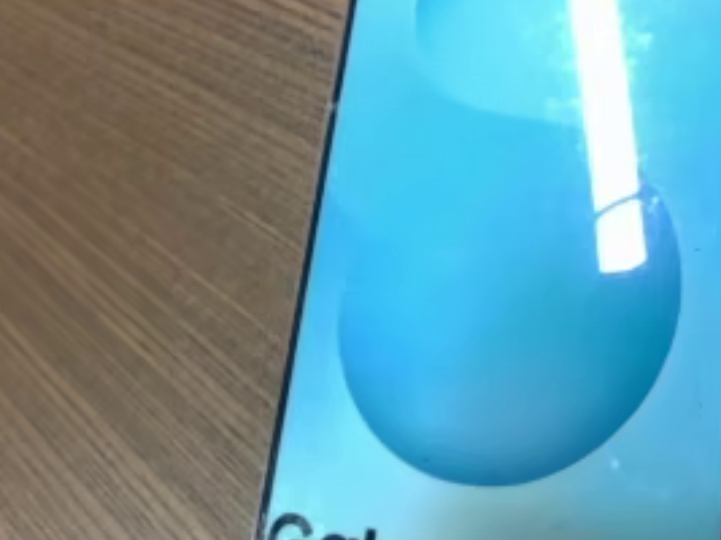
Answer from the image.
The spot at pixel x=519, y=163 appears at a camera distance of 12 cm.
The spot at pixel x=487, y=260 appears at a camera distance of 12 cm.
The spot at pixel x=6, y=422 appears at a camera distance of 19 cm.
The spot at pixel x=55, y=147 appears at a camera distance of 20 cm.
The spot at pixel x=398, y=476 appears at a camera distance of 12 cm.
The spot at pixel x=598, y=279 appears at a camera distance of 11 cm.
